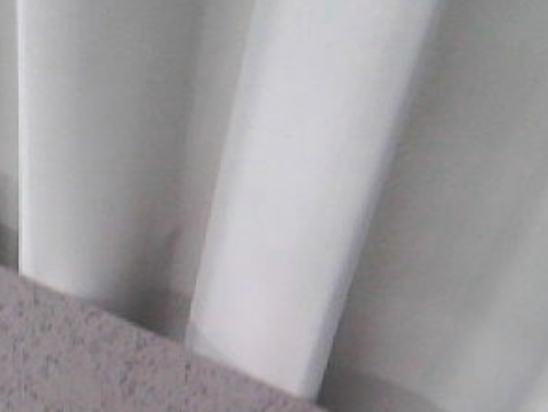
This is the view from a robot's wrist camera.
Operator: Depth reading at pixel (290, 102) (cm)?
Robot: 36.3
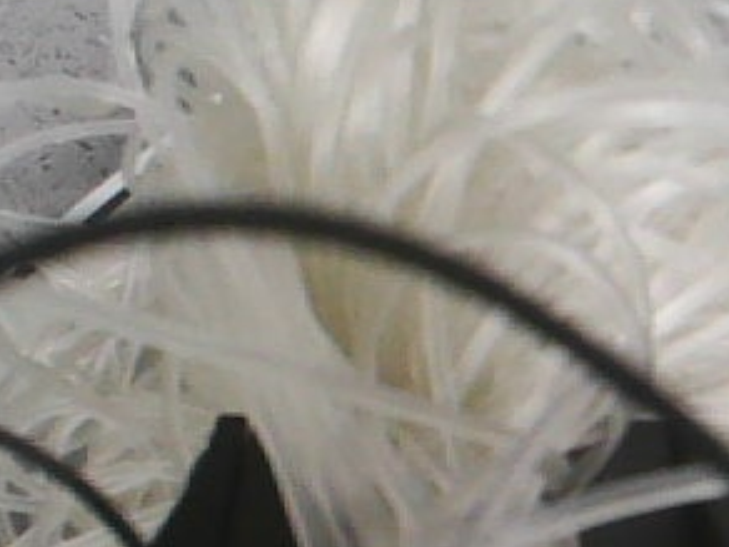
Operator: Depth reading at pixel (358, 171) (cm)?
Robot: 12.6
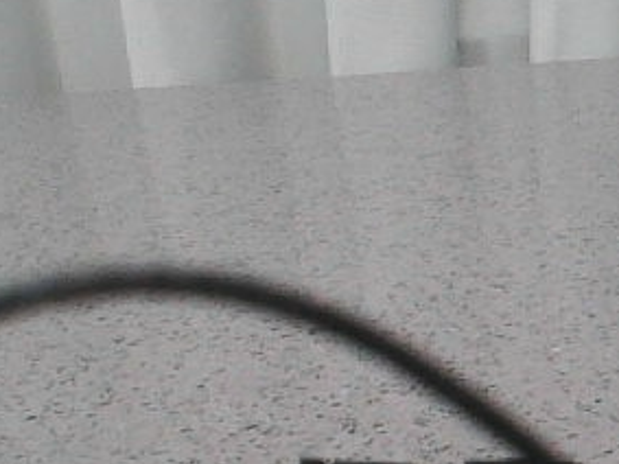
Operator: Depth reading at pixel (302, 53) (cm)?
Robot: 74.5
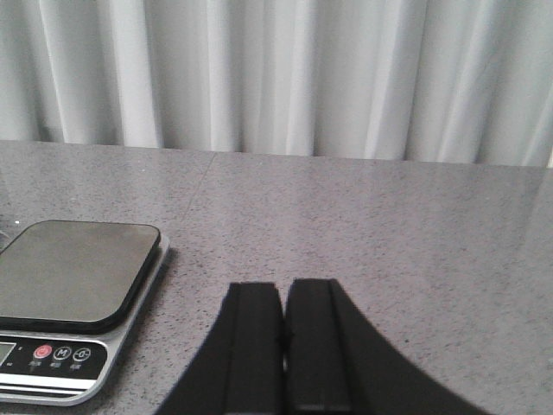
Operator: Depth reading at pixel (80, 169) (cm)?
Robot: 65.4
